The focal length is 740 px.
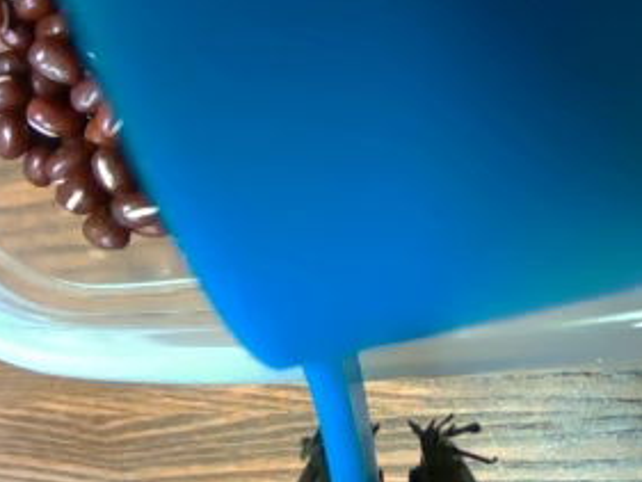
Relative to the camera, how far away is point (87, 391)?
0.230 m

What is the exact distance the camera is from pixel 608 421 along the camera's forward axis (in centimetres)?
15.1

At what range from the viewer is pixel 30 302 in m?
0.112

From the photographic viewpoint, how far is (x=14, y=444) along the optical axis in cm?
26.0

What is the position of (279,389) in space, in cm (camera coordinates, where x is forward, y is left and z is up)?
(19.3, 1.0, -3.7)

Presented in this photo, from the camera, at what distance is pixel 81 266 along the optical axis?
0.211m

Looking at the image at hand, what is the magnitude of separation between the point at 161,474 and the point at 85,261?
6.8cm

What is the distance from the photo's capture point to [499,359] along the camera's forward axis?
158mm

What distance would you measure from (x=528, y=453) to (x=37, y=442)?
164mm

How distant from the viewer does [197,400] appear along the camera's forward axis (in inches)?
8.24

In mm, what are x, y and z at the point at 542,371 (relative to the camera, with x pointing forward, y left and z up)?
(154, -47, -27)

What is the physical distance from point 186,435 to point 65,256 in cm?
6.0

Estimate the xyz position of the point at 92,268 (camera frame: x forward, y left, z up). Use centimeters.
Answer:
(20.9, 6.0, -0.7)

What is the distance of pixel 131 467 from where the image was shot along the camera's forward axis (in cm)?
23.5

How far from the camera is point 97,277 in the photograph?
0.210 meters
